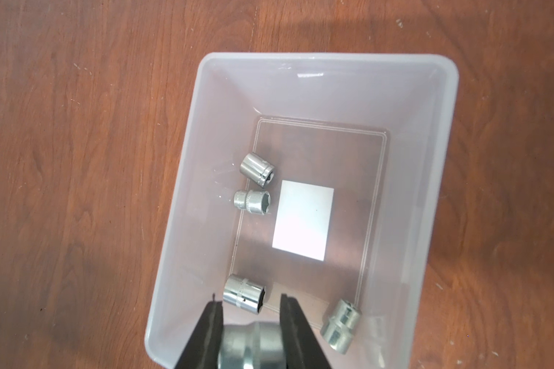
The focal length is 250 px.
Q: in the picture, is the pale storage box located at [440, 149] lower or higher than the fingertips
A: higher
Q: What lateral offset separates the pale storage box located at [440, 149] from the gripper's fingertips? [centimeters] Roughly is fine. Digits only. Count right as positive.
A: +7
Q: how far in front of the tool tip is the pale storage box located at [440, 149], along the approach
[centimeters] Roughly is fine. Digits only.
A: 2
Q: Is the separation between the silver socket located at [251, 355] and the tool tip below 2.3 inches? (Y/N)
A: Y
